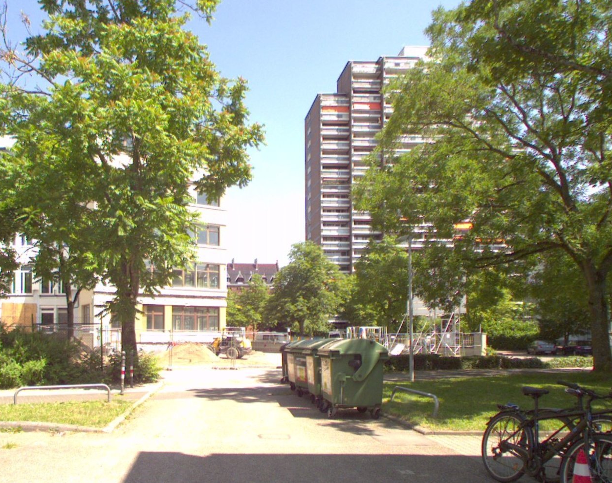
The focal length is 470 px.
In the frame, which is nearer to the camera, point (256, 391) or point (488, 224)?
point (256, 391)

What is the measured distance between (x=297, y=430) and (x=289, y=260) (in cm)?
5182

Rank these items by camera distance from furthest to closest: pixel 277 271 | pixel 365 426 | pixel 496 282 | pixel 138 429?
pixel 277 271 > pixel 496 282 > pixel 365 426 > pixel 138 429

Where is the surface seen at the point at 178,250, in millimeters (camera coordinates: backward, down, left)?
(-12286, 165, 3357)

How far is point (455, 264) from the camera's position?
64.5ft

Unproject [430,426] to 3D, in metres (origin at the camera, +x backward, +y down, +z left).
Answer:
(-7.57, 2.83, -1.89)

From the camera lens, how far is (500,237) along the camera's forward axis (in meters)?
18.2

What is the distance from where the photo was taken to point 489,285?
25.4 m

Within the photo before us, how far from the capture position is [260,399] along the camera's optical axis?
36.1 ft

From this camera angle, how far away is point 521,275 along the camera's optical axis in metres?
22.3

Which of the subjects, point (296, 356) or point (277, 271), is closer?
point (296, 356)

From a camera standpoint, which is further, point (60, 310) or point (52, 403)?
point (60, 310)

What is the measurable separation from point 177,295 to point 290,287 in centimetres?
1665

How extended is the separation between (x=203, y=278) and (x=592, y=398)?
156 ft

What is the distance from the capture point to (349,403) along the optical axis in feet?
27.9

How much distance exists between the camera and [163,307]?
42077 mm

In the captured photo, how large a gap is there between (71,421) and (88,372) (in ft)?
25.7

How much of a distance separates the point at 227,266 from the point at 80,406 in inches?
1543

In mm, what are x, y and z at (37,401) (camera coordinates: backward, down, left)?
(-9198, 3395, 5921)

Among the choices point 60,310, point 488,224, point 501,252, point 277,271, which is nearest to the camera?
point 488,224

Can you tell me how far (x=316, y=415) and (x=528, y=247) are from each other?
437 inches

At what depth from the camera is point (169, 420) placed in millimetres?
7538

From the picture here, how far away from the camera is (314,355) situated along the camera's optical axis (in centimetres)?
1013
